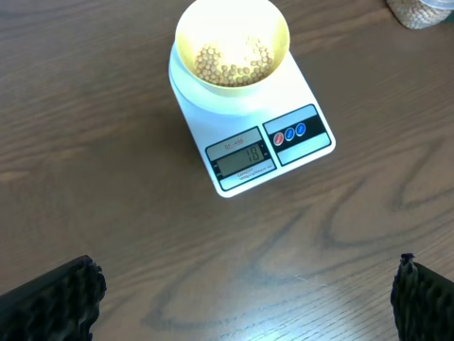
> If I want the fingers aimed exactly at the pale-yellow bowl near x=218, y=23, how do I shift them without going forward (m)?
0.038 m to the left and 0.069 m up, roughly.
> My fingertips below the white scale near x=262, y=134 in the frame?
Yes.
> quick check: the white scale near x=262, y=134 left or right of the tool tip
Right.
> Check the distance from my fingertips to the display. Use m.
Around 0.263 m, I'd say.
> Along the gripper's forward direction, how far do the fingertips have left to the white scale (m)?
About 0.270 m, forward only.
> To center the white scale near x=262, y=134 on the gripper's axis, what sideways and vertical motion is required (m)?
The in-plane displacement from the gripper axis to the white scale near x=262, y=134 amounts to 0.013 m to the right and 0.047 m down.
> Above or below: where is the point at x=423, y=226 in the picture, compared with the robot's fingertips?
In the picture, the point at x=423, y=226 is above the robot's fingertips.
